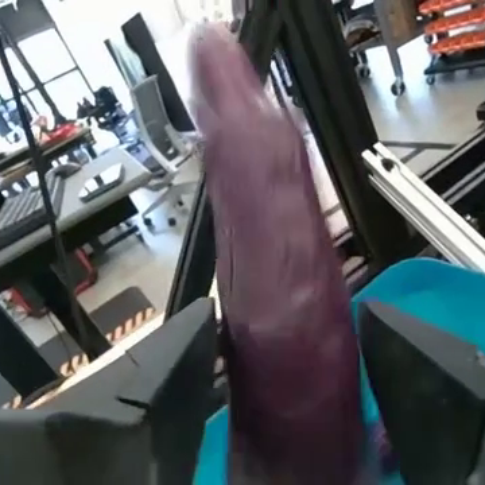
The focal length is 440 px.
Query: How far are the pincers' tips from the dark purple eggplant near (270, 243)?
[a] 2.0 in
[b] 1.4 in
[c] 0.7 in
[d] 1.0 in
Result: b
